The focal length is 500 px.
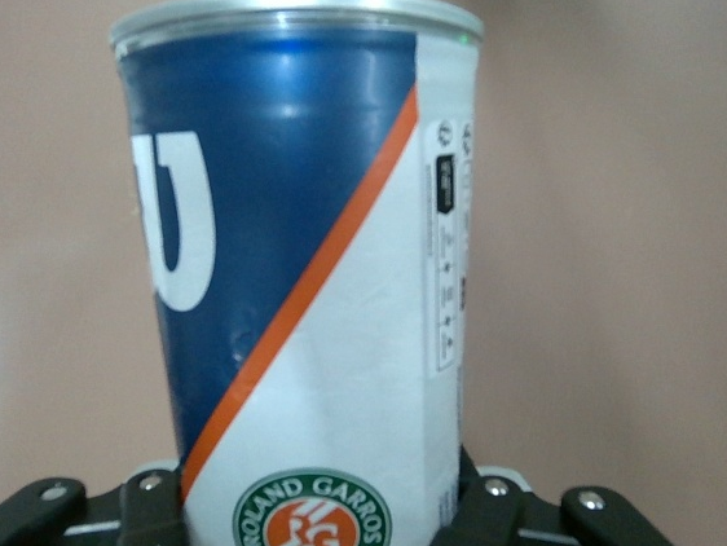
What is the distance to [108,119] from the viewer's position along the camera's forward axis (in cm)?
44.0

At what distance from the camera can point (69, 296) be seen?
0.37 m

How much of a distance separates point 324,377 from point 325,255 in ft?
0.07

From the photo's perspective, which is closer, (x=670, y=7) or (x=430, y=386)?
(x=430, y=386)

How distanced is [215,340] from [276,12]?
5.4 cm

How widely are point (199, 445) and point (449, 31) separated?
0.09 meters

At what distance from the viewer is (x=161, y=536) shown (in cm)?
8.9

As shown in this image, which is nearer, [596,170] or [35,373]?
[35,373]

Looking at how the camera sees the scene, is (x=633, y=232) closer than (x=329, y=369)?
No

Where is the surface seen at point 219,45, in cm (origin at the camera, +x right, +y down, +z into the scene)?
(-2.1, -3.4, 7.3)

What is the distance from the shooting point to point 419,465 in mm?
97

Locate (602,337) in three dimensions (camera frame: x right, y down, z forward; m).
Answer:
(0.161, 0.043, 0.336)

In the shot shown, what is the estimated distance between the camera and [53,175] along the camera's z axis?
41.7cm

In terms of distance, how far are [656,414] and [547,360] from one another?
0.07 metres

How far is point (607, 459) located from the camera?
11.98 inches

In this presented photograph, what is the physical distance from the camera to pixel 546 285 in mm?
354

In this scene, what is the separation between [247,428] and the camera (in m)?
0.09
